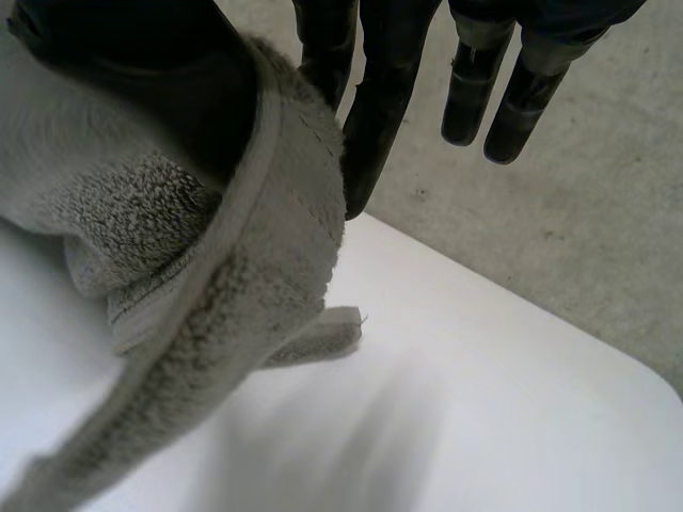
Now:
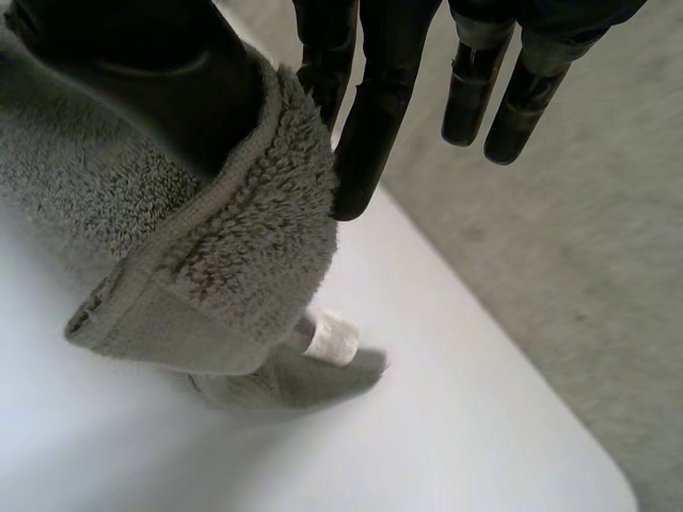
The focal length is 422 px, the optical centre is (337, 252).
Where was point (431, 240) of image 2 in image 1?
[383, 217]
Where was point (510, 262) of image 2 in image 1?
[464, 208]
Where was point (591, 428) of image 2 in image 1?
[602, 336]
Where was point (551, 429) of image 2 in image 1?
[566, 348]
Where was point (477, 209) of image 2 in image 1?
[414, 170]
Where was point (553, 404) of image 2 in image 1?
[558, 326]
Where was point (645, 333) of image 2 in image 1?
[611, 223]
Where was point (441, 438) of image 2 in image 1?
[465, 388]
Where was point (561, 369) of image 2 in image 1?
[552, 291]
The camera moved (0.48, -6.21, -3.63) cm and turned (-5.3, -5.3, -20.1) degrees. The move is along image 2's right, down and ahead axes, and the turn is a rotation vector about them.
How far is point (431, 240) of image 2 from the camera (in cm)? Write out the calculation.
In image 1: (383, 217)
Lens distortion: small
With the camera's turn undone = (383, 217) rotated by (5.3, 5.3, 20.1) degrees = (439, 203)
Parallax in y = 203 − 240 = -37 px
Pixels from centre = 203 − 252 = -49 px
Depth = (focal length × move down − pixels from centre × move ahead) / parallax = (422 × (-6.21) − (-49) × (-3.63)) / (-37) = (-2620.62 − 177.87) / (-37) = -2798.49 / (-37) = 75.6 cm
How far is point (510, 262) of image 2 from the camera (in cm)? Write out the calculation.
In image 1: (464, 208)
Lens distortion: small
With the camera's turn undone = (464, 208) rotated by (5.3, 5.3, 20.1) degrees = (523, 222)
Parallax in y = 222 − 262 = -40 px
Pixels from centre = 222 − 252 = -30 px
Depth = (focal length × move down − pixels from centre × move ahead) / parallax = (422 × (-6.21) − (-30) × (-3.63)) / (-40) = (-2620.62 − 108.9) / (-40) = -2729.52 / (-40) = 68.2 cm
